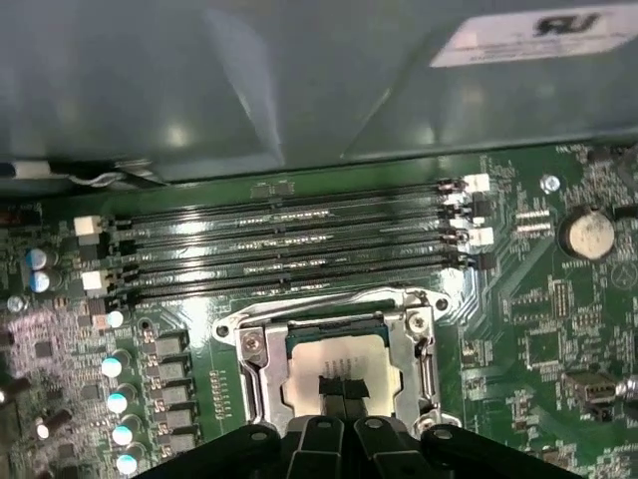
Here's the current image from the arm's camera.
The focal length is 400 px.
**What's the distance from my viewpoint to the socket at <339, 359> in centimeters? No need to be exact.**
16

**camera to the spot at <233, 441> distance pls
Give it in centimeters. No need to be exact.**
10

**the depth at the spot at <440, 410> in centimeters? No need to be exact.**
17

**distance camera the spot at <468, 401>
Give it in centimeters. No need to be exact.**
18

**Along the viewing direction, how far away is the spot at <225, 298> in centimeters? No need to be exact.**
17

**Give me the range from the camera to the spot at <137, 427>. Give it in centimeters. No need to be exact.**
17

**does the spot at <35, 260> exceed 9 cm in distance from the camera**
yes

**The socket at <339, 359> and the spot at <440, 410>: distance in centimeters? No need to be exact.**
5

